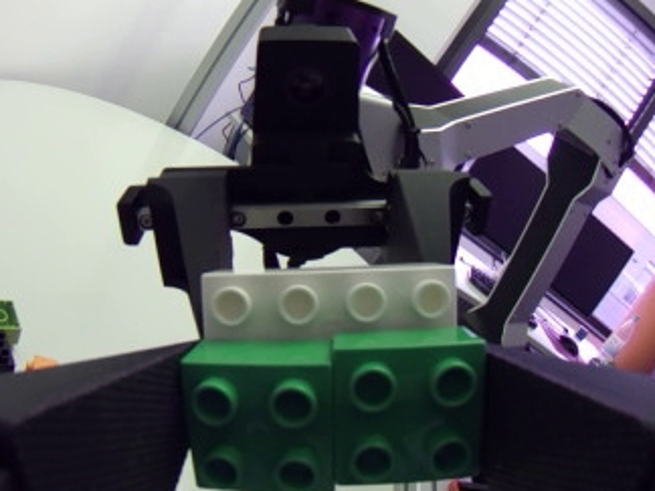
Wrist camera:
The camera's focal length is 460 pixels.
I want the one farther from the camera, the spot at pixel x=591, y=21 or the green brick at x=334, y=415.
spot at pixel x=591, y=21

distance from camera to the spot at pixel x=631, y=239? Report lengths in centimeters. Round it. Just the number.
234

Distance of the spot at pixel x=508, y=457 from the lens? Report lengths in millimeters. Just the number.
83

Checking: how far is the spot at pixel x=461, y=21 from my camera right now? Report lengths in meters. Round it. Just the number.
2.07

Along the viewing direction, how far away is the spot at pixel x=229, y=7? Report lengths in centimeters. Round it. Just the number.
127

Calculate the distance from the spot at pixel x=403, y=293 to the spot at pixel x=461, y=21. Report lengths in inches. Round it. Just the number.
93

